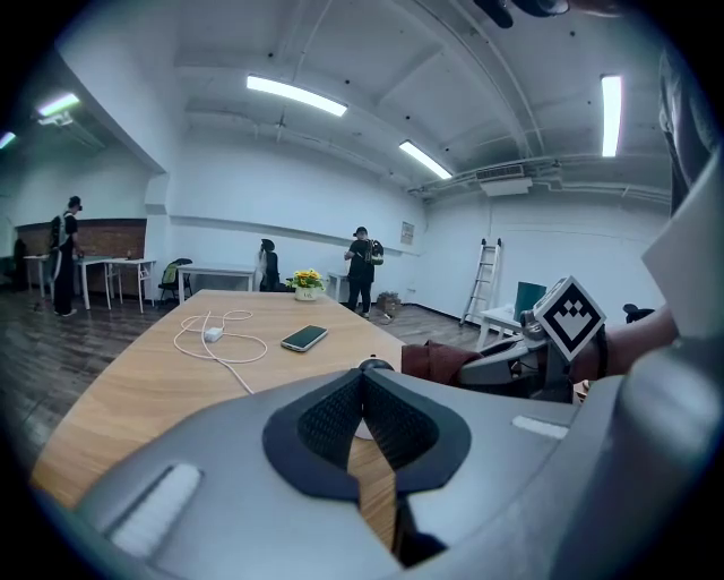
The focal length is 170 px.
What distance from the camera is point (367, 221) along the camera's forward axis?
353.9cm

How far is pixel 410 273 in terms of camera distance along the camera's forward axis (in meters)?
4.47

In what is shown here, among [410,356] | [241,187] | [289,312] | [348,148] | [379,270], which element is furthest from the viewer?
[379,270]

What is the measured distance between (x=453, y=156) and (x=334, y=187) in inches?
96.26

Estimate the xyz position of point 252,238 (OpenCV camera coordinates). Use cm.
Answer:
(-185.5, -83.4, 258.9)

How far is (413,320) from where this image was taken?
10.939ft

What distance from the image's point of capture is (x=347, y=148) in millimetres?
2597

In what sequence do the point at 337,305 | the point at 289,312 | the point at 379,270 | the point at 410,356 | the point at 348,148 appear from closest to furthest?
the point at 410,356, the point at 289,312, the point at 337,305, the point at 348,148, the point at 379,270

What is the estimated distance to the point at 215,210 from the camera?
6.878 feet

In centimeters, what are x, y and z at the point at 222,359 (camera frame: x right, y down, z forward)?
(-31.1, 16.2, 30.4)

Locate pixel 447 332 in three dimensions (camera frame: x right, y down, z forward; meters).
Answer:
(1.515, 0.800, 2.790)

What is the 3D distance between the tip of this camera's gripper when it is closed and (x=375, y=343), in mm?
436

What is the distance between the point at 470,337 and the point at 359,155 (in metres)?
3.84

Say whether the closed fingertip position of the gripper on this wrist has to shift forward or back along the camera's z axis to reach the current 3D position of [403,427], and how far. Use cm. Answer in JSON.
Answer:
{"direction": "back", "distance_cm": 3.8}

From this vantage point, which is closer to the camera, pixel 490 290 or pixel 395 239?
pixel 490 290

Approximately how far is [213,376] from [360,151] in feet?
12.10

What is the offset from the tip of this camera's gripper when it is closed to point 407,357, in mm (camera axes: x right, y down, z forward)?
(62, 53, 134)

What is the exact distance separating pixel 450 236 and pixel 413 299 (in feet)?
6.33

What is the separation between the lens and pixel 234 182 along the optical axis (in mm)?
2149

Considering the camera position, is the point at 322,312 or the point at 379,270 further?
the point at 379,270

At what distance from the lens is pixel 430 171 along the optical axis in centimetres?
322.8

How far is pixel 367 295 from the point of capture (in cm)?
301.7

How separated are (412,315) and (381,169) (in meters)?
3.18

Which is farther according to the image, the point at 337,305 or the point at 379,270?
the point at 379,270

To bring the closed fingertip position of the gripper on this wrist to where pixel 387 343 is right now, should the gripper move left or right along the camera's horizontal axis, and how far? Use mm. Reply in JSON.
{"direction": "right", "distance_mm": 76}

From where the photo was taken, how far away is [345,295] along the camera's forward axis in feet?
12.04

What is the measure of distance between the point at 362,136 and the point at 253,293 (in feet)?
10.45
